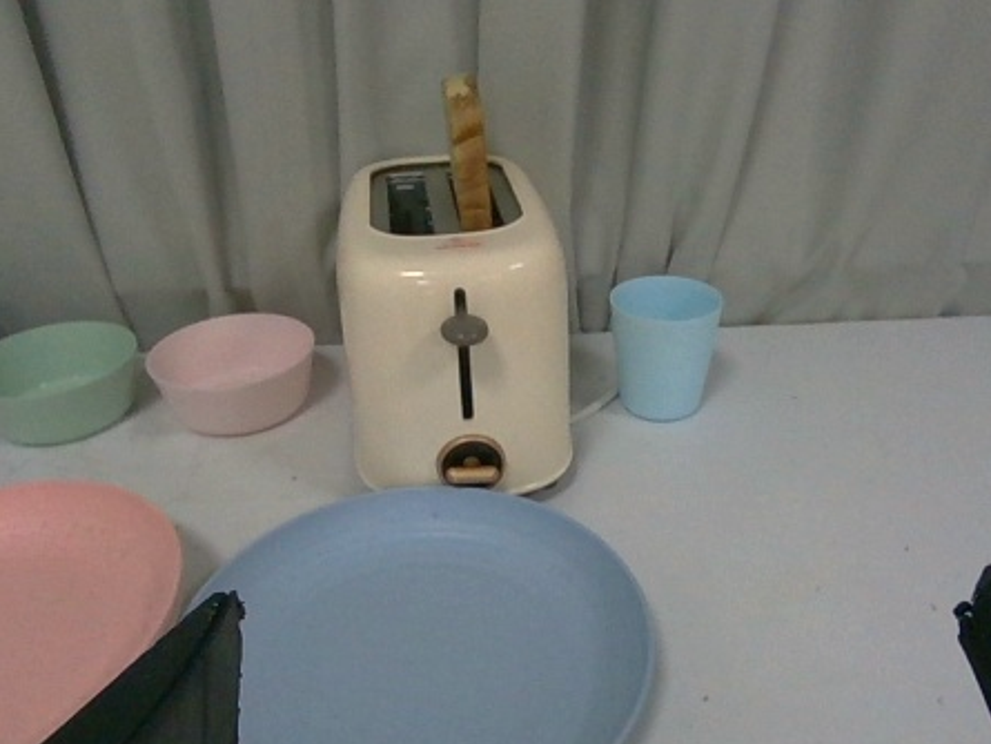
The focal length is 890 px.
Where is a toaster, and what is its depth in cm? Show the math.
Pixel: (453, 315)
Edge pixels: (343, 329), (566, 322)
Size in pixels = √((566 - 343)² + (329 - 322)²) = 223 px
Physical size ≈ 12.3 cm
Distance from the camera = focal length · physical size / size in pixels = 890 · 12.3 / 223 = 49.1 cm
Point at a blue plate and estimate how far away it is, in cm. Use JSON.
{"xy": [446, 644], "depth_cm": 44.2}
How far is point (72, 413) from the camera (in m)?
0.609
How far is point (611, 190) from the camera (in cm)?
66.0
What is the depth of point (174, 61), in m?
0.580
